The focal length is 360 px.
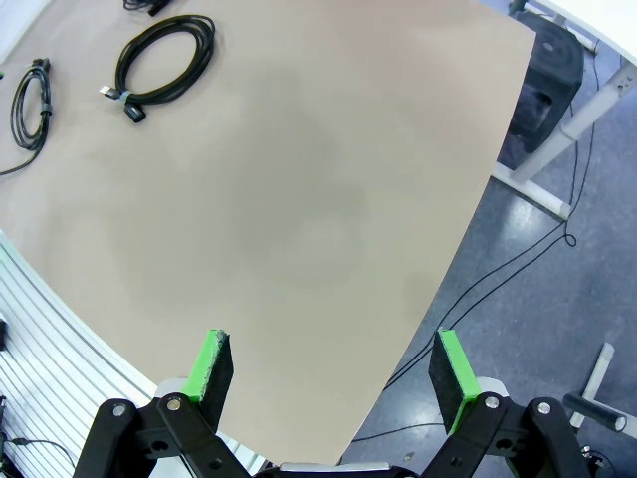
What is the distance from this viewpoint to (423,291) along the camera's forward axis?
1.064 feet

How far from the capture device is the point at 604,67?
1222 millimetres

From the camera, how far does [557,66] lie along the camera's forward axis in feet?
2.664

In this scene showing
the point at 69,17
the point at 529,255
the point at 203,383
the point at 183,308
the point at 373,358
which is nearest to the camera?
the point at 203,383

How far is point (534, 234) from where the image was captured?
45.67 inches

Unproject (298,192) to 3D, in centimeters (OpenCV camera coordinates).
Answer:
(-2.3, -5.5, 35.2)

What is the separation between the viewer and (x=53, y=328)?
0.528 meters

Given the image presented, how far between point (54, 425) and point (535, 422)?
2.552ft

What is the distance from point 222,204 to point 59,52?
487mm

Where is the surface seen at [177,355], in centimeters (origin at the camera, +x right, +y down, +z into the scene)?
(-14.9, 11.1, 34.3)

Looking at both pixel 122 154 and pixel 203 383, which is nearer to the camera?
pixel 203 383

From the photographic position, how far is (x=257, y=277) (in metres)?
0.344

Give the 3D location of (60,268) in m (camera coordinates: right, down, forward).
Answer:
(-0.336, 0.026, 0.377)

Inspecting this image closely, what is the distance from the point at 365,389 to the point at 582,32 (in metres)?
2.045

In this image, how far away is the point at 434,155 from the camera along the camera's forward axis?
13.46 inches

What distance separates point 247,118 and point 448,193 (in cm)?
22.7

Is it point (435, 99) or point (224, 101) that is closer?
point (435, 99)

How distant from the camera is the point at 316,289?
33.6 cm

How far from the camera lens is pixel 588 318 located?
1083 millimetres

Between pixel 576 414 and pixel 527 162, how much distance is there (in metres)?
0.955

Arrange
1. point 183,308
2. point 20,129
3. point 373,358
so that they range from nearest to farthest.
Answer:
point 373,358 < point 183,308 < point 20,129

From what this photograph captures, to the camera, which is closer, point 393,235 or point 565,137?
point 393,235

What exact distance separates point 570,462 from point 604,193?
155.2 centimetres
